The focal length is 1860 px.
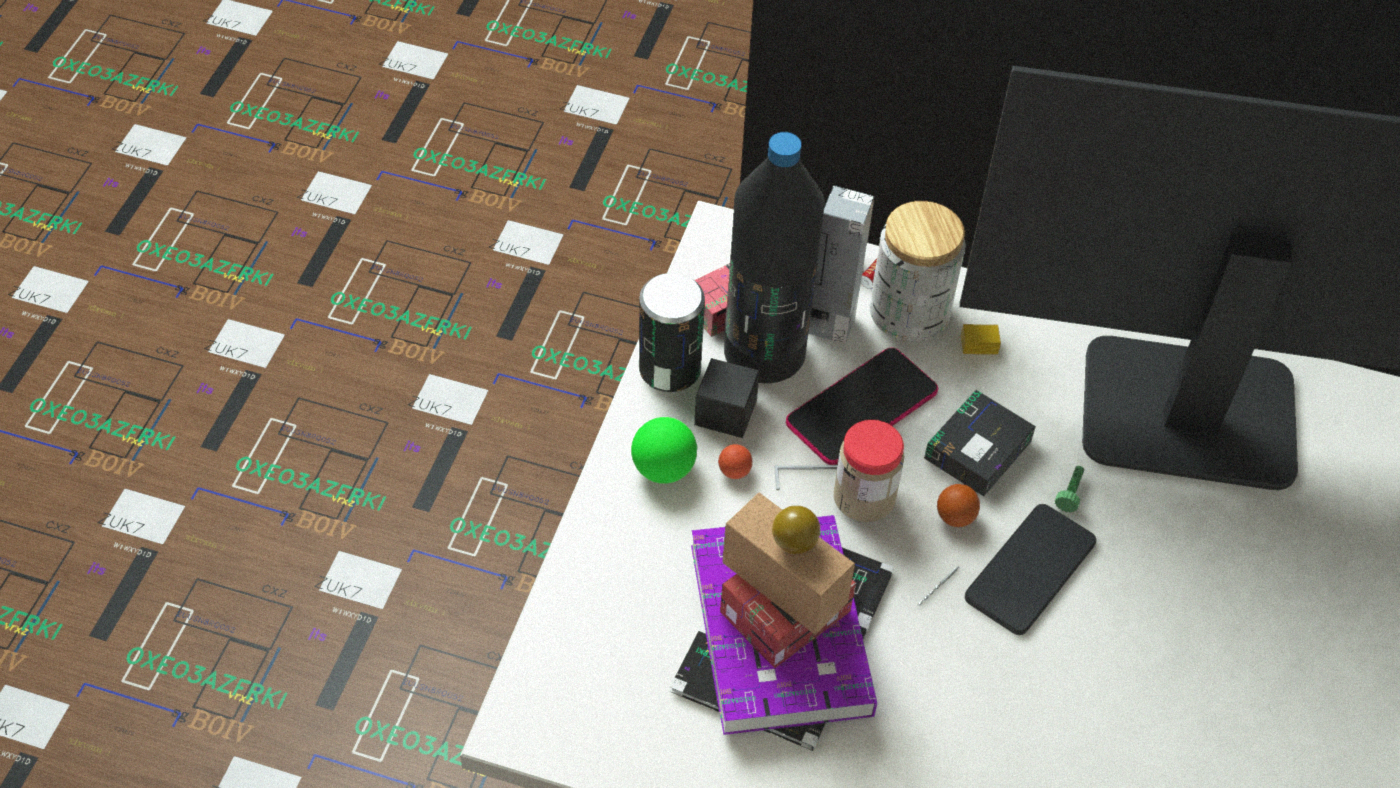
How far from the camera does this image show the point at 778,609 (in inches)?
66.58

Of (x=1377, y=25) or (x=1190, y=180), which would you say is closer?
(x=1190, y=180)

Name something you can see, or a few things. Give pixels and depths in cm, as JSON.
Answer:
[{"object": "jar", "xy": [917, 271], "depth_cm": 190.7}, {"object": "hex key", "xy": [798, 467], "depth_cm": 189.3}]

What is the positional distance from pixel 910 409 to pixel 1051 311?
18.3 cm

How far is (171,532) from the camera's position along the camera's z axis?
2820 mm

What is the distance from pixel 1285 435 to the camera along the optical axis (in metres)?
1.930

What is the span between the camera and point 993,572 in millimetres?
1819

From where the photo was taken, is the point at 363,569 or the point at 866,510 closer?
the point at 866,510

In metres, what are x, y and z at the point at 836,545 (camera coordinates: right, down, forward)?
(0.132, 0.146, 1.797)

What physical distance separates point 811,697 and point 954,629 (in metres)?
0.177

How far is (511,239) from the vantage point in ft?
10.505

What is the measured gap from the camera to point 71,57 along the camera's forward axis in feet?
11.277

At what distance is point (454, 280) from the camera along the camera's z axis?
3.142 meters

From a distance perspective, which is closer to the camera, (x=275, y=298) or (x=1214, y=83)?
(x=1214, y=83)

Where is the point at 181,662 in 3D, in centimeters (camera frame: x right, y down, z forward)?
(-74.9, 38.8, 268.7)

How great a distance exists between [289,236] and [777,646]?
5.799 ft

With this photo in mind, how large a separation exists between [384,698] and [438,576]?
0.214 meters

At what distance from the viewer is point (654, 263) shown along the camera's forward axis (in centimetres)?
318.0
